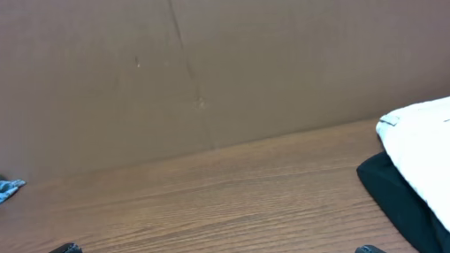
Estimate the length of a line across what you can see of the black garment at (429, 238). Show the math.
True size ≈ 3.3 cm
Opposite edges: (417, 249), (443, 227)
Size in the image = √((443 − 417)² + (249 − 227)²) = 34 px
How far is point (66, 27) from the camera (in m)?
0.552
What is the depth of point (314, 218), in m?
0.372
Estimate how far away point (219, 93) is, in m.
0.588
